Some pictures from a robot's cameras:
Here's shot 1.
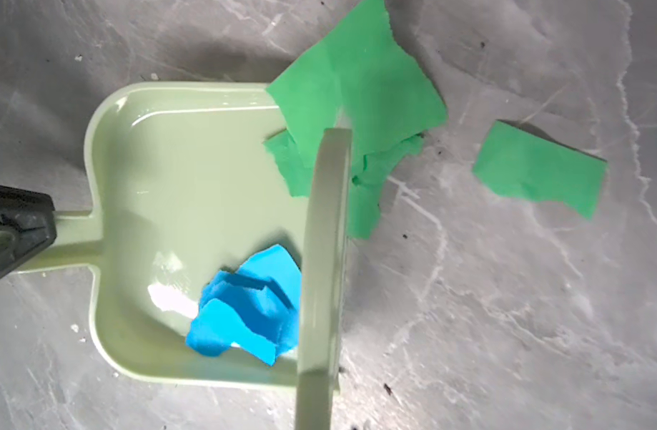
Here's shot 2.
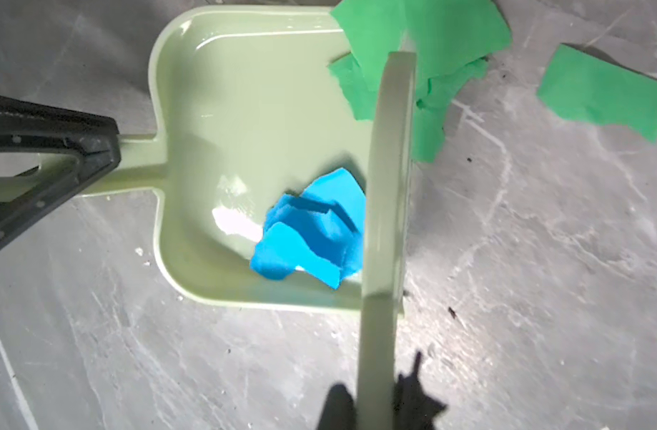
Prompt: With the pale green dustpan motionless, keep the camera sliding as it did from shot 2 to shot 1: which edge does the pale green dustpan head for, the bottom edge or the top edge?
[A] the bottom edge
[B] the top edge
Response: A

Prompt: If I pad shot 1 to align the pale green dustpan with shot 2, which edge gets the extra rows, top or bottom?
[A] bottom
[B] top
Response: A

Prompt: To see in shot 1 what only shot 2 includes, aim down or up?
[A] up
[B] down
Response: B

